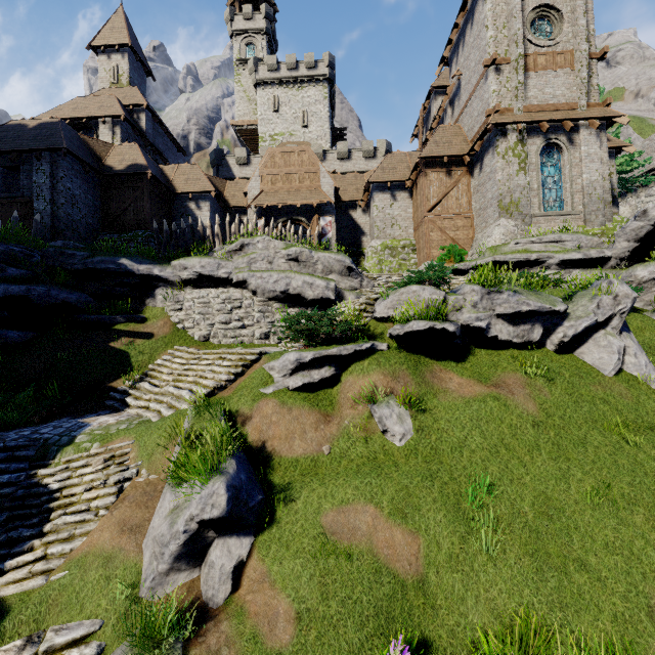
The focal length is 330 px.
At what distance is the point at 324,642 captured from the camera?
4.96 metres

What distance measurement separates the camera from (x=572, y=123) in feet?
58.3

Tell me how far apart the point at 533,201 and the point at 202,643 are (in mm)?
21644

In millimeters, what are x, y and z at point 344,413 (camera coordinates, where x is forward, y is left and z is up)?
(8500, -438, -2245)

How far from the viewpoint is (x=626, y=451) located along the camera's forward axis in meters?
7.29

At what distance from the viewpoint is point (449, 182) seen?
20859 mm

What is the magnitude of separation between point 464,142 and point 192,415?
2269 cm

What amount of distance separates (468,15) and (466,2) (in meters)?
0.72

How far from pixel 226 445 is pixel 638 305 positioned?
1648 centimetres

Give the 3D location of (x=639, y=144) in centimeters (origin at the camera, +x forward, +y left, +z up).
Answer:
(2648, -2520, 1477)

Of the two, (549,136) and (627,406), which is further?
(549,136)

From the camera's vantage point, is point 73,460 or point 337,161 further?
point 337,161

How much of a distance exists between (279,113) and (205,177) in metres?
27.0

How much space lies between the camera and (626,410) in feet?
27.0

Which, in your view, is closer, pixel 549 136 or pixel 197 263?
pixel 197 263

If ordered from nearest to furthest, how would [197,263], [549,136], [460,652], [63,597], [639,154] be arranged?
[460,652] → [63,597] → [197,263] → [549,136] → [639,154]

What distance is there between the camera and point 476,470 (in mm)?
7121

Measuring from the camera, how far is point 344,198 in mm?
26688

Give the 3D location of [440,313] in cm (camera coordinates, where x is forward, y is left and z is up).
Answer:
(917, -317, 39)

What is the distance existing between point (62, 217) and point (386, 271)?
19.6 meters

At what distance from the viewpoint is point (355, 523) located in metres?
6.27

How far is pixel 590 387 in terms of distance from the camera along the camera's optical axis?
878 cm

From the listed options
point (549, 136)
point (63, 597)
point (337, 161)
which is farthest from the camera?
point (337, 161)
